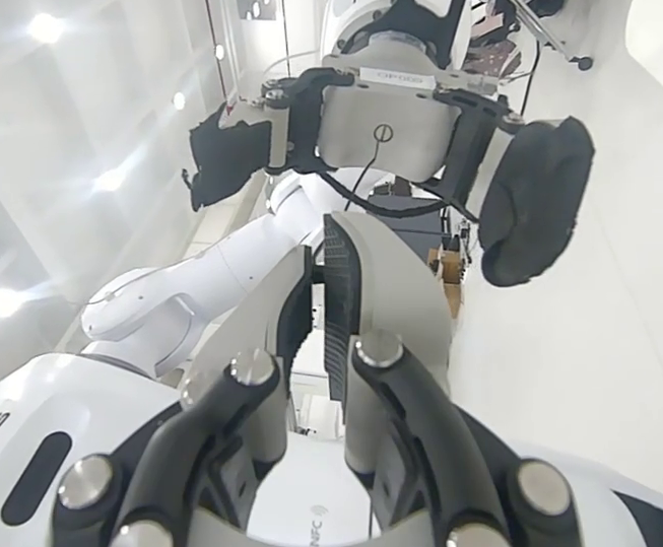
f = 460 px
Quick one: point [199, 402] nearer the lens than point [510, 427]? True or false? true
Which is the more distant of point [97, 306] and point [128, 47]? point [128, 47]
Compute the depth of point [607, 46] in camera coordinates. 2.06 m
